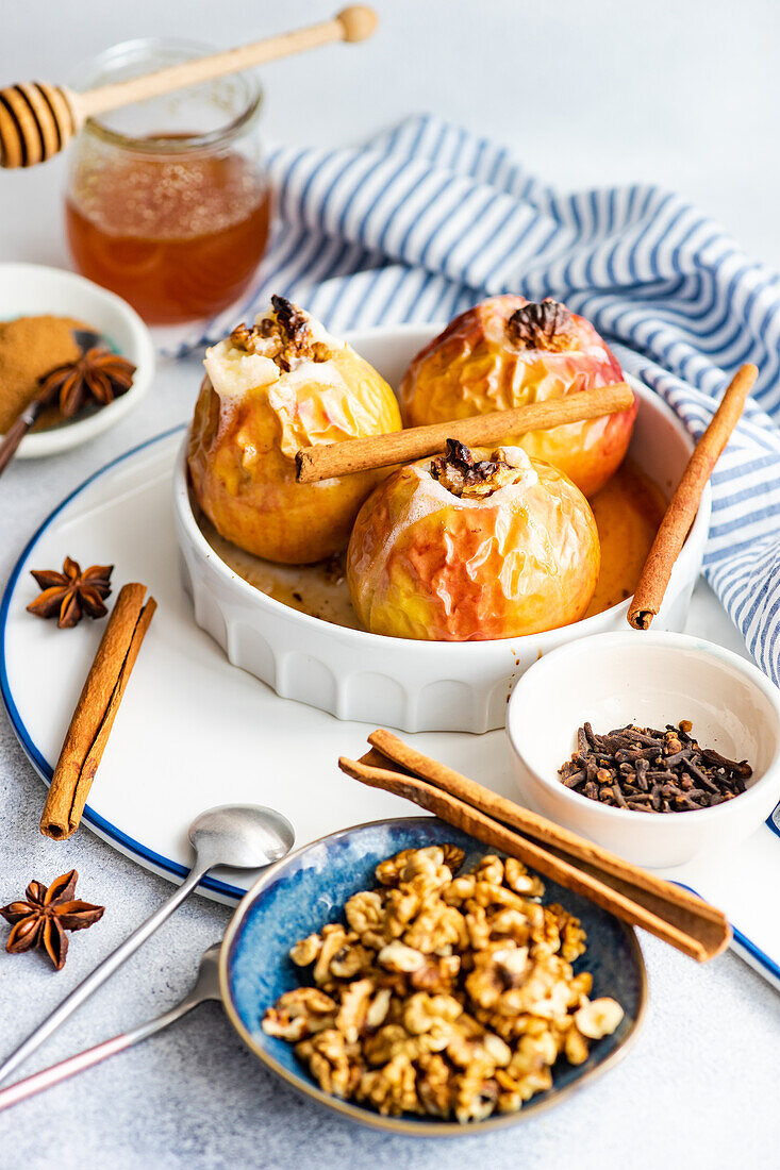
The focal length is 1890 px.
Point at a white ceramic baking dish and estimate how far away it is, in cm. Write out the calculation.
Location: (408, 663)
Edge pixels: (230, 653), (708, 522)
Apparent span = sqrt((708 - 230)^2 + (653 - 522)^2) = 496 px
Real span ≈ 15.3 cm
Distance = focal length * real span / apparent span = 1890 * 15.3 / 496 = 58.3 cm
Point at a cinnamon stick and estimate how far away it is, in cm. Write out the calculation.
Location: (557, 866)
Edge pixels: (342, 757), (725, 943)
Apparent span = sqrt((725 - 342)^2 + (943 - 757)^2) = 426 px
Real span ≈ 11.5 cm
Distance = focal length * real span / apparent span = 1890 * 11.5 / 426 = 51.0 cm
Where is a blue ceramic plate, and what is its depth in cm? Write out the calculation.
Location: (322, 901)
Edge pixels: (228, 929), (642, 1006)
Apparent span = sqrt((642 - 228)^2 + (1006 - 929)^2) = 421 px
Real span ≈ 11.3 cm
Distance = focal length * real span / apparent span = 1890 * 11.3 / 421 = 50.7 cm
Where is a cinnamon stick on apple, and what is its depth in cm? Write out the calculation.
Location: (459, 431)
Edge pixels: (298, 468), (632, 396)
Apparent span = sqrt((632 - 298)^2 + (468 - 396)^2) = 342 px
Real span ≈ 10.7 cm
Distance = focal length * real span / apparent span = 1890 * 10.7 / 342 = 59.1 cm
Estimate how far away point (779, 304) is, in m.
0.72
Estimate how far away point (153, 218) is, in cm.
75.0
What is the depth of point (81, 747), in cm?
57.0
